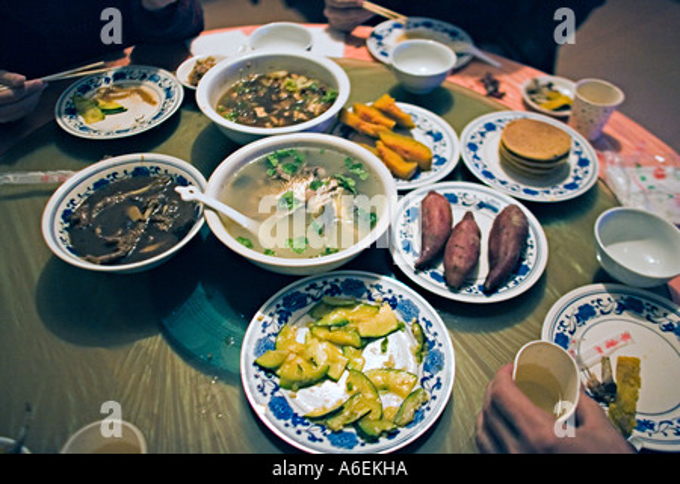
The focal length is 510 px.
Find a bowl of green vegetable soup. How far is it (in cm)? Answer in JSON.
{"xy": [302, 201], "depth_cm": 64.5}
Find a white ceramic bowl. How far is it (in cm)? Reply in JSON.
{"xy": [301, 142], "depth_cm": 66.8}
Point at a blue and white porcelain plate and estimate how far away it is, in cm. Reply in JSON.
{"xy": [398, 348], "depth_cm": 54.8}
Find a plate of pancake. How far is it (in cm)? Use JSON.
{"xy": [529, 156], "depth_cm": 70.3}
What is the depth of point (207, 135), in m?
0.782
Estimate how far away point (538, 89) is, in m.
0.868
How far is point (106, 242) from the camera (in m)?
0.578
